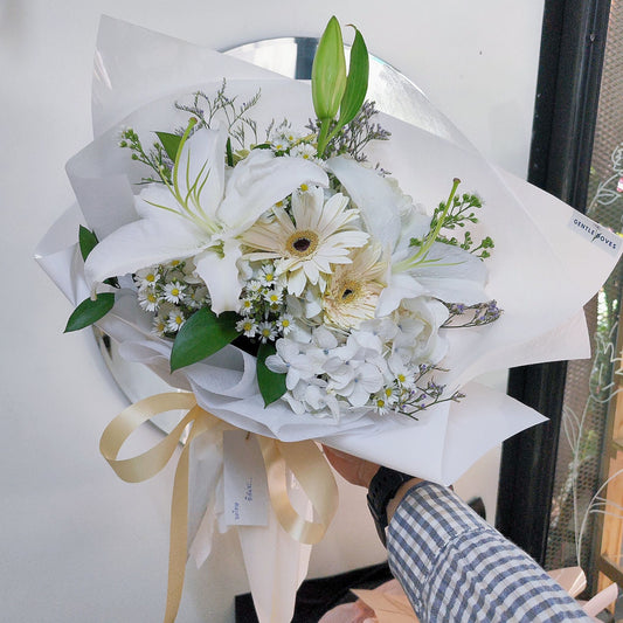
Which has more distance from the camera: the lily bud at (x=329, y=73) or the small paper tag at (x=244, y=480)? the small paper tag
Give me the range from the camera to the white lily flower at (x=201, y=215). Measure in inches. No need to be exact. 31 inches
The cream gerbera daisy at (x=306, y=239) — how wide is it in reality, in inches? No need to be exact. 4 inches
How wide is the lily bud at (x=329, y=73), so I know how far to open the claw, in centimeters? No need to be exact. 3 centimeters
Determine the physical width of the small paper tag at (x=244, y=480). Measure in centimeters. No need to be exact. 4 centimeters
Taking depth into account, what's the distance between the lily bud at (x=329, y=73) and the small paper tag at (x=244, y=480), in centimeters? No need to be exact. 41 centimeters
